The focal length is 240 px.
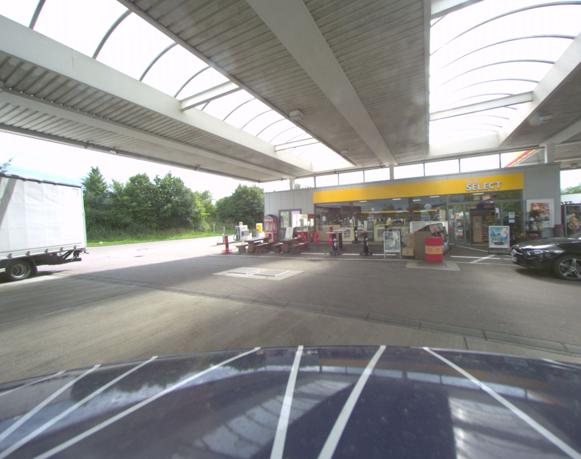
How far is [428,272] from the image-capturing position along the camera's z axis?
297 inches

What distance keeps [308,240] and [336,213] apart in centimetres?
566

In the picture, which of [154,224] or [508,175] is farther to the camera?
[154,224]

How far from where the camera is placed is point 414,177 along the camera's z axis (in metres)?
14.2

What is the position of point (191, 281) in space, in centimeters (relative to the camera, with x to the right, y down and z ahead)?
(-309, 162, 782)

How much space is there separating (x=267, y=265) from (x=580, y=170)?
79.9ft

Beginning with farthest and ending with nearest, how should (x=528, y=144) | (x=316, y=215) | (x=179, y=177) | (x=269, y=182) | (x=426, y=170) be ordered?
(x=179, y=177) > (x=269, y=182) > (x=316, y=215) > (x=426, y=170) > (x=528, y=144)

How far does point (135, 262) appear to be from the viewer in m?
14.2

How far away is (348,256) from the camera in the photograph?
1188 centimetres

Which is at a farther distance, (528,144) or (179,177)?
(179,177)

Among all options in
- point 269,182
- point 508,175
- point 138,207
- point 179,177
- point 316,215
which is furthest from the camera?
point 179,177

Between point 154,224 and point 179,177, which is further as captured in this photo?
point 179,177

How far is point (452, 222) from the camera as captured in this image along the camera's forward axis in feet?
44.3

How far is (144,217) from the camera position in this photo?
2946 cm

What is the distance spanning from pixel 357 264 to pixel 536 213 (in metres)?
9.41

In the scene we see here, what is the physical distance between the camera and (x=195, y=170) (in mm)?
14218

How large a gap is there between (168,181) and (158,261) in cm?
2143

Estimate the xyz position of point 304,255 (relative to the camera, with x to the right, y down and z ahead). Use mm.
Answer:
(789, 1372, 13155)

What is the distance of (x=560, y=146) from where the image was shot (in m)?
11.0

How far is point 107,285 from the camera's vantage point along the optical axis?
7935mm

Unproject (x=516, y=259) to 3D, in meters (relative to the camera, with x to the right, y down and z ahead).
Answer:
(6.54, 0.87, 6.75)

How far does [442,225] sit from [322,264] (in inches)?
290

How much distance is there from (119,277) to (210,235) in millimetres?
24544
